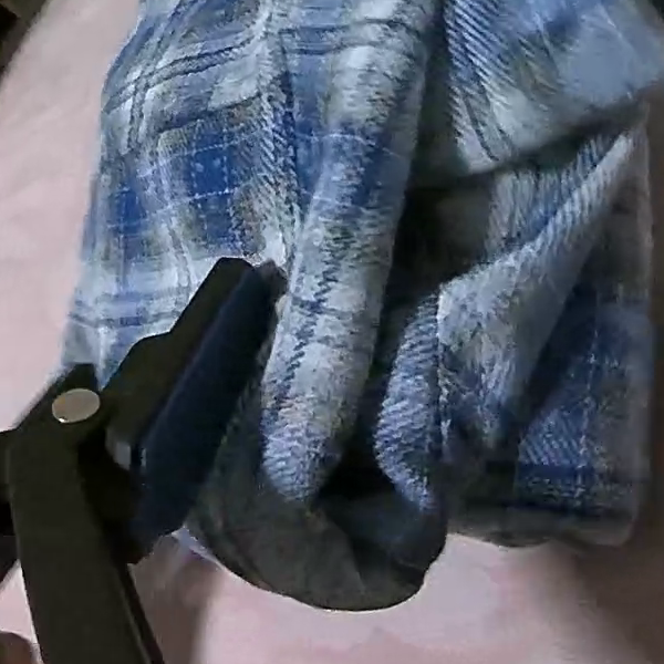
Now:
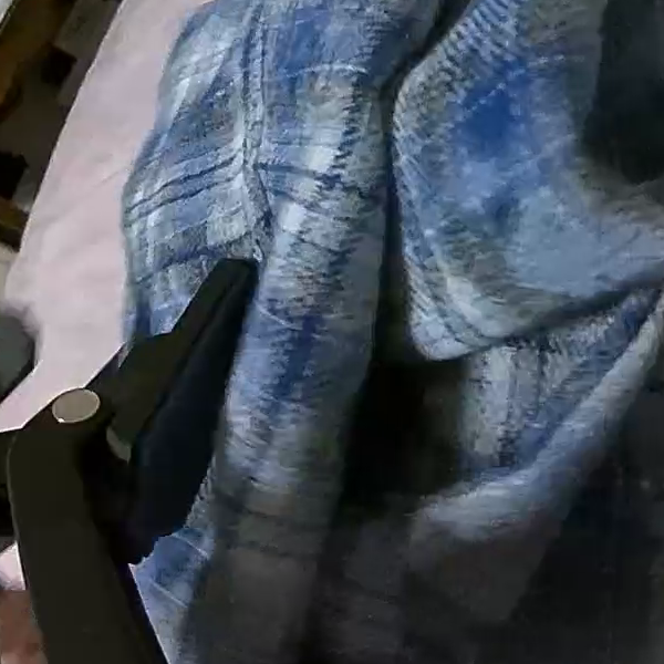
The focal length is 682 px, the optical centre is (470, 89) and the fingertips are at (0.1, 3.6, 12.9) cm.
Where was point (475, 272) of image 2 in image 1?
[529, 83]
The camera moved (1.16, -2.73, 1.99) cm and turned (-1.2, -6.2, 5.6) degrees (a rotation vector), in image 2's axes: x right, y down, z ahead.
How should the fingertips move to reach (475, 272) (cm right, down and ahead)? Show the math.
Same point in image 1: (529, 83)
Lens distortion: small
Without the rotation = (529, 83) rotated by (1.2, 6.2, -5.6) degrees = (603, 59)
Disparity in y = 59 - 272 = -213 px
Pixels from centre = 59 - 89 = -30 px
Depth = (focal length × move down - pixels from centre × move ahead) / disparity = (682 × (-2.73) - (-30) × 1.99) / (-213) = (-1861.86 - (-59.7)) / (-213) = -1802.16 / (-213) = 8.5 cm
Right of the camera = (x - centre x) × depth / focal length = (475 - 470) × 8.5 / 682 = 0.1 cm
Down from the camera = (y - centre y) × depth / focal length = (272 - 89) × 8.5 / 682 = 2.3 cm
From the fingertips = (right, down, depth) - fingertips = (0.1, 2.3, 8.5) - (0.1, 3.6, 12.9) = (0.0, -1.3, -4.4) cm
Between the fingers? no
